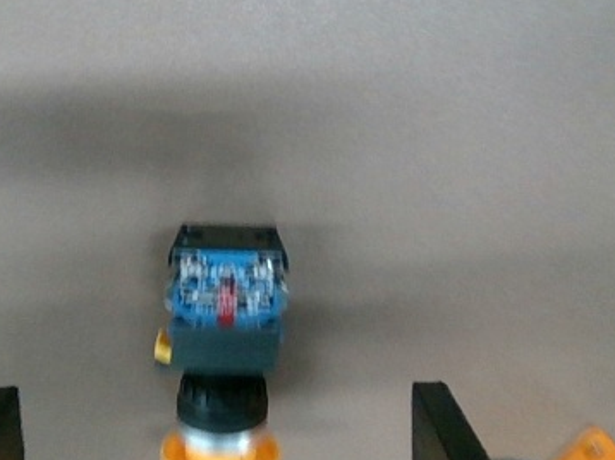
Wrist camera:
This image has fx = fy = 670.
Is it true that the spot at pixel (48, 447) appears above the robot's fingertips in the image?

no

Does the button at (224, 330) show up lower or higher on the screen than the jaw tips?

higher

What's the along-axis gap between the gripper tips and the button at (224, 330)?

3.7 cm

